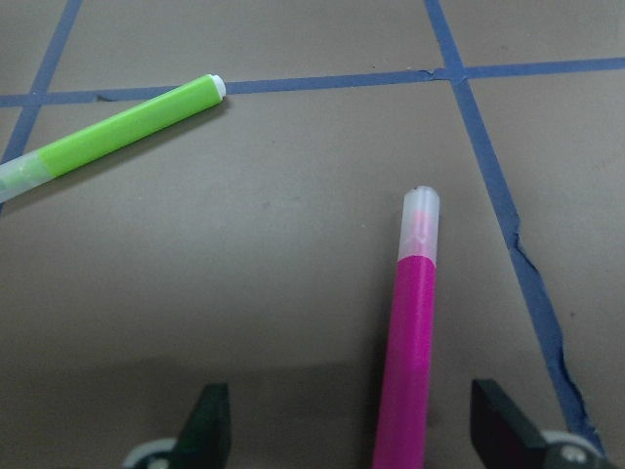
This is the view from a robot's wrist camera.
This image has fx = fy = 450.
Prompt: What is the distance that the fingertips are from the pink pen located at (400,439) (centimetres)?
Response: Roughly 2.3 cm.

